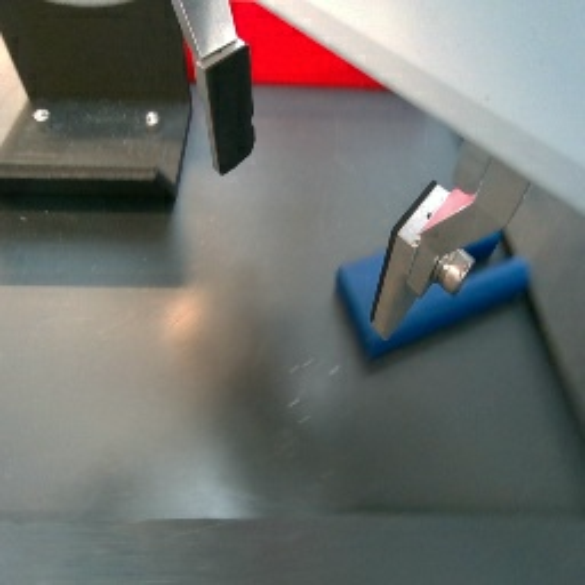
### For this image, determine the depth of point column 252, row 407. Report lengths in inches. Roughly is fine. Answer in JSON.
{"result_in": 7}

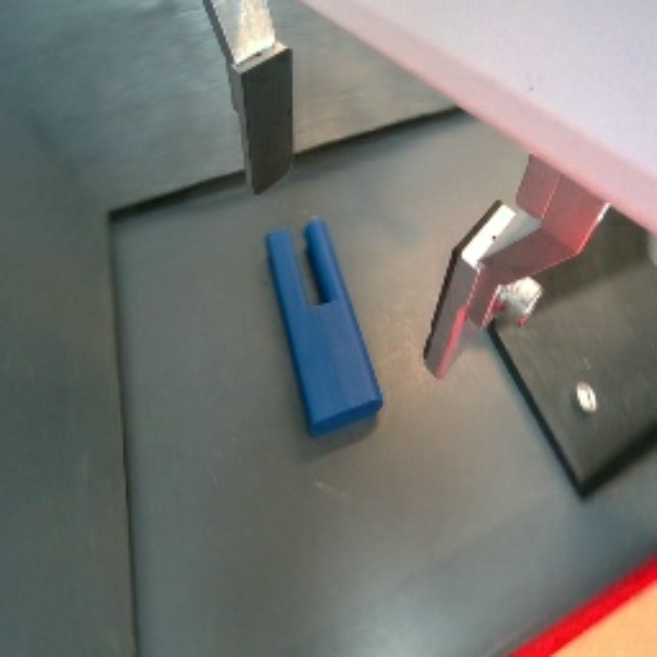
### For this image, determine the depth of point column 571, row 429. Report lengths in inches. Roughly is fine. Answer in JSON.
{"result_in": 8}

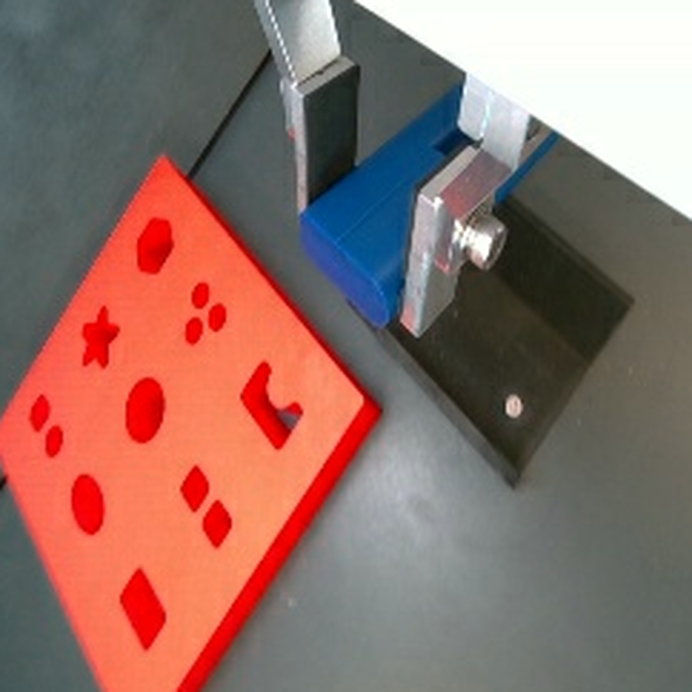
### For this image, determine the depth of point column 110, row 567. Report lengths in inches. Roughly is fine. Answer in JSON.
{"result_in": 12}

